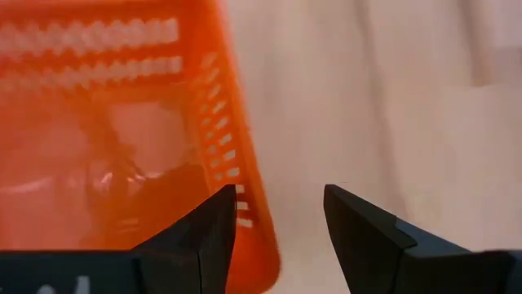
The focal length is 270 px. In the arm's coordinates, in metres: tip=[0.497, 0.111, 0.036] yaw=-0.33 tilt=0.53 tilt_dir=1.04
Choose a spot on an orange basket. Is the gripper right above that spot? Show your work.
Orange basket: pixel (122, 104)
Going straight down, the gripper lands at: (271, 193)
Error right in the image ≈ -0.081 m
Error up in the image ≈ 0.045 m
Image right, in the arm's axes = (cos(yaw), sin(yaw)) = (cos(-0.33), sin(-0.33)) = (0.946, -0.324)
Image up, in the arm's axes = (-sin(yaw), cos(yaw)) = (0.324, 0.946)
Move = error right · image right + error up · image up = -0.081 · (0.946, -0.324) + 0.045 · (0.324, 0.946) = (-0.062, 0.069) m
Goal = tip + move = (0.497, 0.111) + (-0.062, 0.069) = (0.435, 0.180) m
Distance to move = √((-0.062)² + 0.069²) = 0.093 m
Lined up (within 0.02 m)? 0.093 ≥ 0.02, so no
